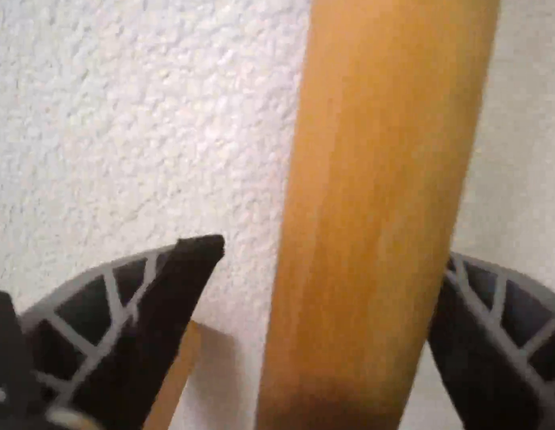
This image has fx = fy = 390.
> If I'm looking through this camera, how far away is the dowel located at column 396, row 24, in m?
0.05m
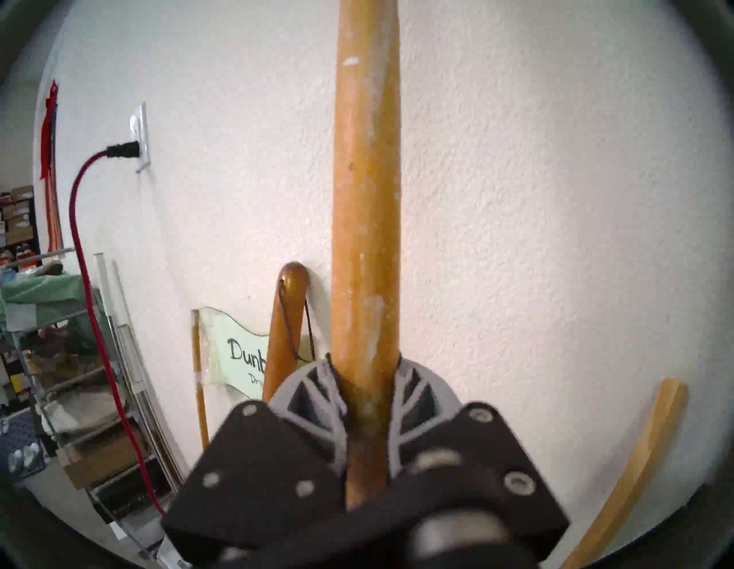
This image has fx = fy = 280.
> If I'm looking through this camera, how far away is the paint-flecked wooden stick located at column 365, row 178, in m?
0.09m
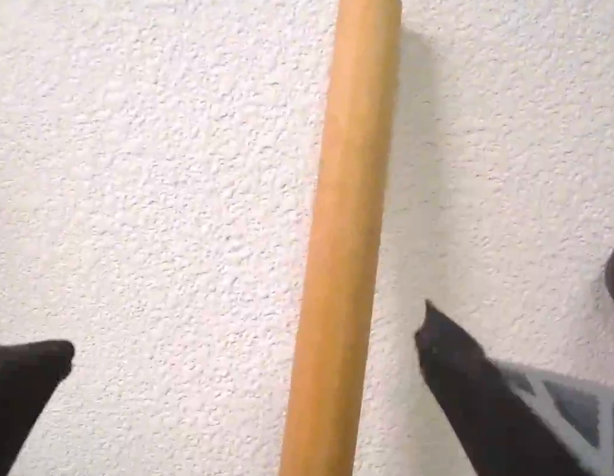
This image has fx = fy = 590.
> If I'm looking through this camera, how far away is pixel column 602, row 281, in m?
0.28m
